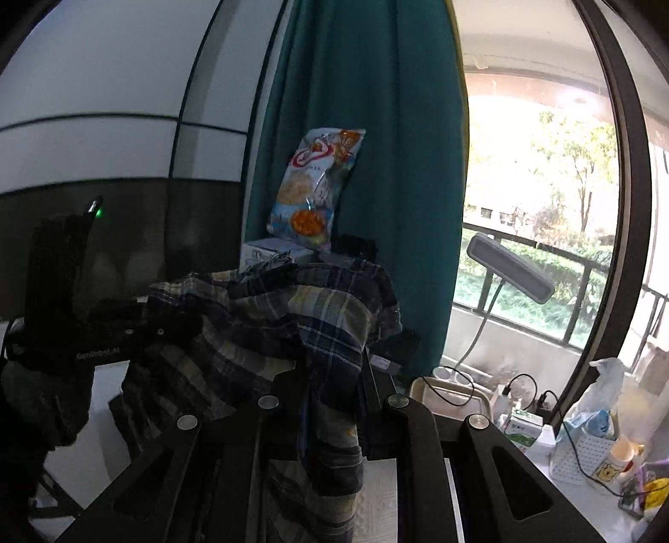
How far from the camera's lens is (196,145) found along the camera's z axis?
0.47 m

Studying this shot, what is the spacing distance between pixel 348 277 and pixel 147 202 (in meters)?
0.51

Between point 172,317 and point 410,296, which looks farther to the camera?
point 410,296

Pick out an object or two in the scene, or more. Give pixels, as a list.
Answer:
- pants (266, 317)

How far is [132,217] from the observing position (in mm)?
393

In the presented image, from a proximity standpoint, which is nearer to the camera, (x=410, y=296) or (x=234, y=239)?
(x=410, y=296)

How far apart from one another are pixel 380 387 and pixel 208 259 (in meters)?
0.58

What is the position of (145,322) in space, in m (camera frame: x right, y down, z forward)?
(-0.163, 0.042, 0.179)

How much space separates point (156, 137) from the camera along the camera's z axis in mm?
383

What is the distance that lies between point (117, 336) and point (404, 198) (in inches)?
17.13

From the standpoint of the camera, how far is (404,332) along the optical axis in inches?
18.64

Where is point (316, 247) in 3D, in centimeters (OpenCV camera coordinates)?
(-3.8, -5.2, 55.8)

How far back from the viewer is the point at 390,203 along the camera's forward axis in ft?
1.78

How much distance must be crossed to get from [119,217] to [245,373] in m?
0.47

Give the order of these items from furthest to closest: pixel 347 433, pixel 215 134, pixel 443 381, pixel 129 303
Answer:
pixel 215 134 → pixel 443 381 → pixel 129 303 → pixel 347 433

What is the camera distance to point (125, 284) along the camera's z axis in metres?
0.41

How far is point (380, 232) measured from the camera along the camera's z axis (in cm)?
57.1

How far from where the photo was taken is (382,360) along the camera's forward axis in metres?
0.42
